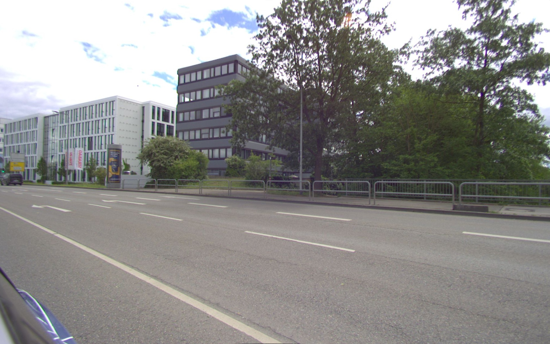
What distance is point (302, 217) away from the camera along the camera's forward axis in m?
9.82

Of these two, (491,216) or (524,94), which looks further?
(524,94)

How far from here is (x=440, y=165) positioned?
17683 mm

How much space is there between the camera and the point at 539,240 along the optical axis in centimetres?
621

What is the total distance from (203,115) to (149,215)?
40.4 m

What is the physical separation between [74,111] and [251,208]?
7543cm

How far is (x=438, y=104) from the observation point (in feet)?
71.7

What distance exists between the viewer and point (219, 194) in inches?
824

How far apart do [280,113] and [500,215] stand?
17120 mm

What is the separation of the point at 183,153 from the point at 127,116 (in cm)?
3961

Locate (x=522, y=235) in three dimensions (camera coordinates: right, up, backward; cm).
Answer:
(584, -146, -665)

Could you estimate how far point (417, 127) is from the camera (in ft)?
61.2

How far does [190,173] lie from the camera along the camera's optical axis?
28.7m

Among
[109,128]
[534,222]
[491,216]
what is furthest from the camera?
[109,128]

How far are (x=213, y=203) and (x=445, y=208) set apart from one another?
10630 millimetres

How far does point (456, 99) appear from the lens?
20.0 meters

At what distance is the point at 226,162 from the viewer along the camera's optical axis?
149 feet

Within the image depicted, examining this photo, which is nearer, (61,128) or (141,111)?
(141,111)

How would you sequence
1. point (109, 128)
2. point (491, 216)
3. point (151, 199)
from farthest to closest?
point (109, 128)
point (151, 199)
point (491, 216)

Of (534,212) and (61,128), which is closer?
(534,212)

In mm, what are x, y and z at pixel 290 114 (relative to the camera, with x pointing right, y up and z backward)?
(1513, 4304, -22492)

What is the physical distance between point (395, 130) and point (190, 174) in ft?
63.5

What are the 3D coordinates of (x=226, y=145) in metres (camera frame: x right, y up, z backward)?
(-7.12, 3.98, -45.54)
